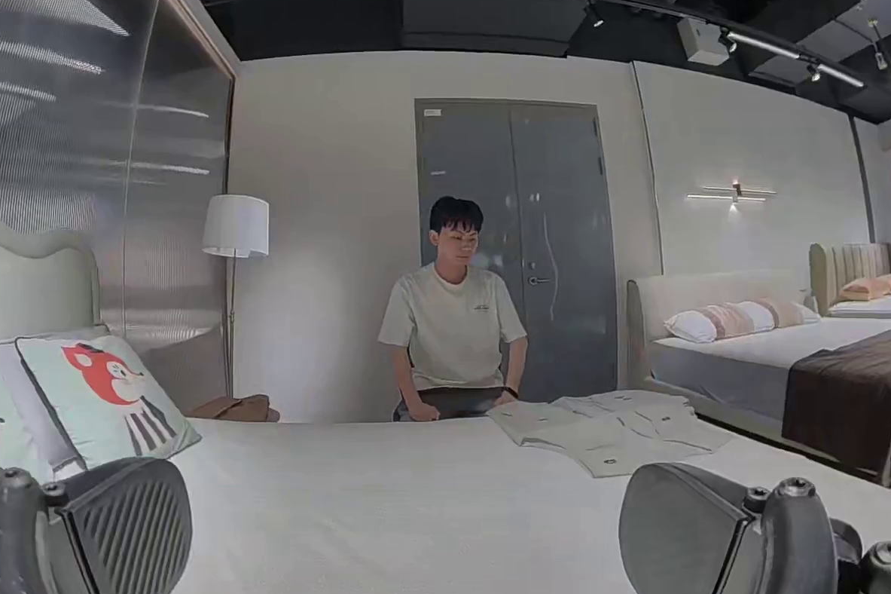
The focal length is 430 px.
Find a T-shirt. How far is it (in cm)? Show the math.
Position in the image: (453, 328)
Edges: (450, 283), (454, 386)
Apparent size = sqrt((454 - 450)**2 + (386 - 283)**2) = 103 px
Real size ~ 39.7 cm
Depth = focal length * real size / apparent size = 430 * 39.7 / 103 = 165.7 cm
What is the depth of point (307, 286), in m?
2.782
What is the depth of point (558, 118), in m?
3.020
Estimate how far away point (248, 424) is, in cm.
122.6
